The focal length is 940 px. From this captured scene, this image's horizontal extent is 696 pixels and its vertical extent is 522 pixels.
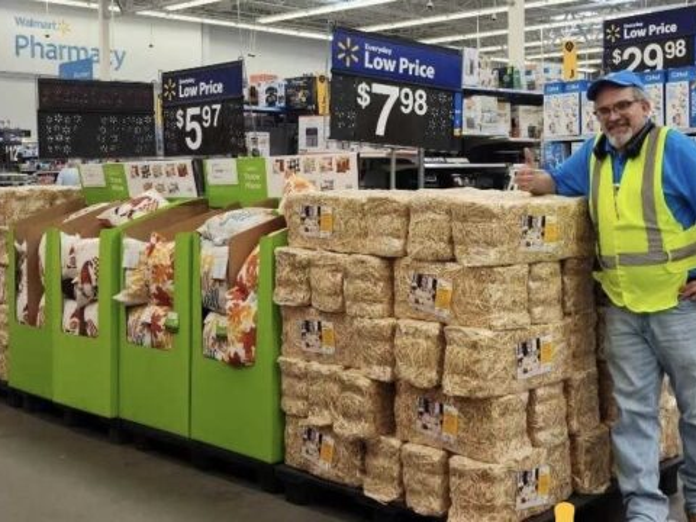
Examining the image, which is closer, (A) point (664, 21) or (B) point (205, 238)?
(B) point (205, 238)

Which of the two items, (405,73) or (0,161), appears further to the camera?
(0,161)

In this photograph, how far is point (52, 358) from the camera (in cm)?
530

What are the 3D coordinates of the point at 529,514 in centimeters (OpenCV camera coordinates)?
(65, 90, 333)

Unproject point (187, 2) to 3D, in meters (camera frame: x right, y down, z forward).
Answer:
(-3.54, -5.72, 20.85)

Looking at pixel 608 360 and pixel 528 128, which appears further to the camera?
pixel 528 128

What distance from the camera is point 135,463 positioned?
15.1 ft

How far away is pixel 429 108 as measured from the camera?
4739 mm

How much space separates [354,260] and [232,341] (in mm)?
795

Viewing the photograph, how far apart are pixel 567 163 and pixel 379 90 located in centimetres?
116

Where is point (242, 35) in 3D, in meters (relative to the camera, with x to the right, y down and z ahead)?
(-2.81, -6.02, 25.15)

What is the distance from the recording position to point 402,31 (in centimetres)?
2540

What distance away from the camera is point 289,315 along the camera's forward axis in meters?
3.97

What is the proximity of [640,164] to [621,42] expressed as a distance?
3820 mm

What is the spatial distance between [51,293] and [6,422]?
82cm

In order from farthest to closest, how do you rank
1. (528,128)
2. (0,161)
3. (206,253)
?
(0,161)
(528,128)
(206,253)

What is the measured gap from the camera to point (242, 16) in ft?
78.5

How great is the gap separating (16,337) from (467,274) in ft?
11.1

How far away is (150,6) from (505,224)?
19610mm

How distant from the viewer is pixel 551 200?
11.2 ft

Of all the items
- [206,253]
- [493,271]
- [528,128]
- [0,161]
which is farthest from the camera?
[0,161]

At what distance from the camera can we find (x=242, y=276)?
411cm

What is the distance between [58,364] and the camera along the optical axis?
17.1 feet
